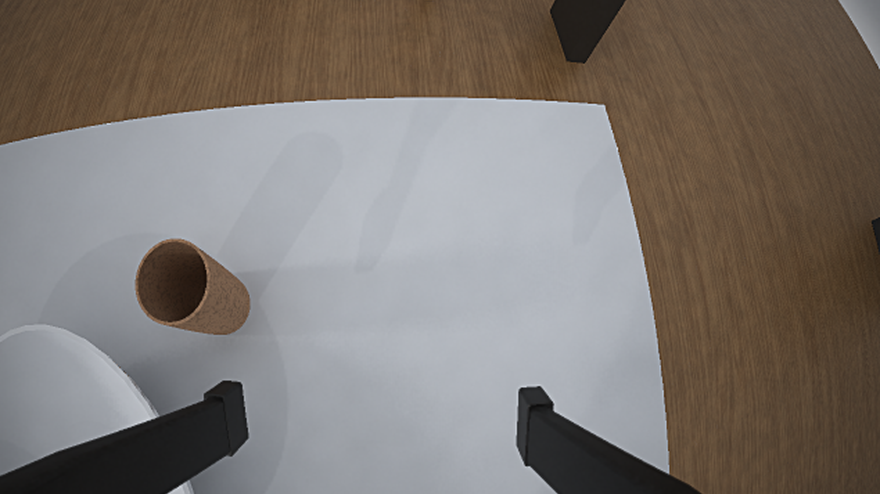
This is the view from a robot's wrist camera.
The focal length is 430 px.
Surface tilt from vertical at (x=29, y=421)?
54°.

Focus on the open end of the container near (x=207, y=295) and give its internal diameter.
3.5 cm.

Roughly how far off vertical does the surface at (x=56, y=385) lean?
52°.

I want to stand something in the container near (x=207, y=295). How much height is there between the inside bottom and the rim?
6.5 cm.

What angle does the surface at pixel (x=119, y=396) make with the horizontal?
40°.

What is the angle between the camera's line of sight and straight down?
18°.

